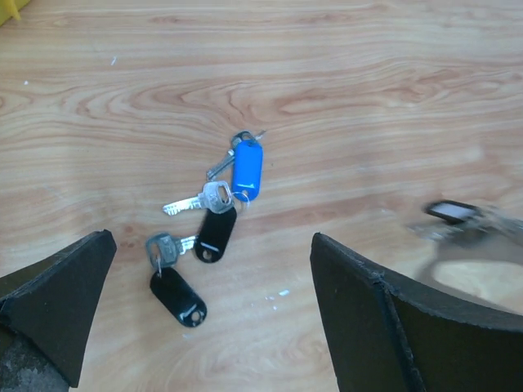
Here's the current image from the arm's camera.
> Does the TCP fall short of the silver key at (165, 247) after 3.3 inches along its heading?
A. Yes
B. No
B. No
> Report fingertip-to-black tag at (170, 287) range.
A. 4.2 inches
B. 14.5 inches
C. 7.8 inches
A. 4.2 inches
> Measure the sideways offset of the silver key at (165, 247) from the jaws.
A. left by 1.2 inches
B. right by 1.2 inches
A. left by 1.2 inches
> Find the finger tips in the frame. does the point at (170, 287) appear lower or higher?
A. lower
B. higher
A. lower
